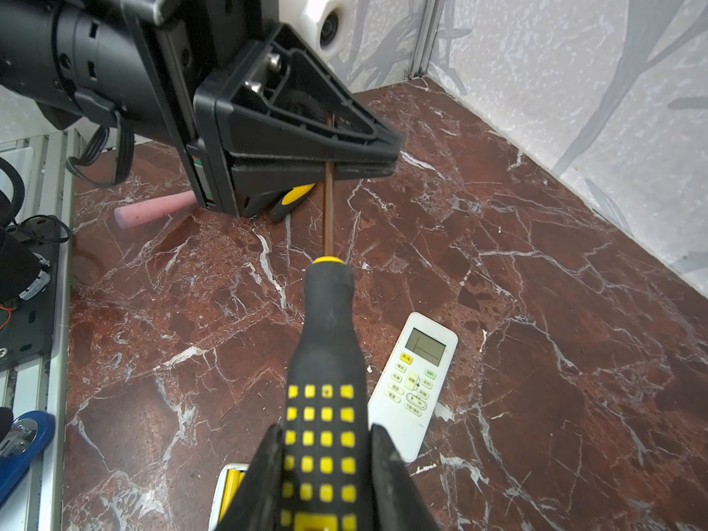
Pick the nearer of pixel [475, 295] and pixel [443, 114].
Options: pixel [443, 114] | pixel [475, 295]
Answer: pixel [475, 295]
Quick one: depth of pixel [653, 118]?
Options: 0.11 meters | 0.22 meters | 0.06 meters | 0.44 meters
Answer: 0.44 meters
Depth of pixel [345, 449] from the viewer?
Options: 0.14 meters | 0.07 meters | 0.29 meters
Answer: 0.07 meters
